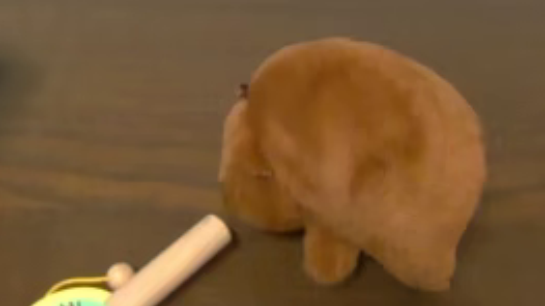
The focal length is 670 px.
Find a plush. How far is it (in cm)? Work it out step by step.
Pixel: (355, 151)
Opposite edges: (227, 121), (475, 208)
Size in the image = √((475 − 227)² + (208 − 121)²) = 263 px
True size ≈ 10.5 cm
Distance from the camera = focal length × true size / size in the image = 670 × 10.5 / 263 = 26.7 cm
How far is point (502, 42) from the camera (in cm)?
43.2
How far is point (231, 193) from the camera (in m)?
0.289
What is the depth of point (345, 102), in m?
0.250
